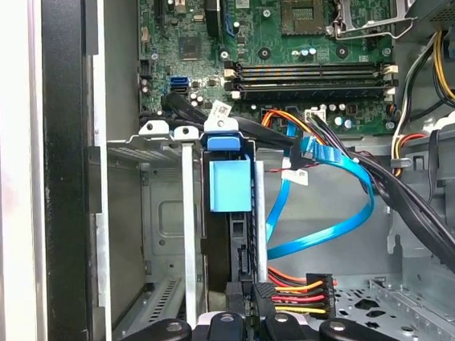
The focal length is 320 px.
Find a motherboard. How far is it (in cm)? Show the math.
Position in the image: (248, 43)
Edges: (140, 56), (391, 56)
Span in pixels = 391 - 140 = 251 px
Real span: about 24.2 cm
Depth = focal length * real span / span in pixels = 320 * 24.2 / 251 = 30.9 cm
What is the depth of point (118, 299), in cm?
21.9
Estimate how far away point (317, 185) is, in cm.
32.0
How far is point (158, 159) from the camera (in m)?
0.276
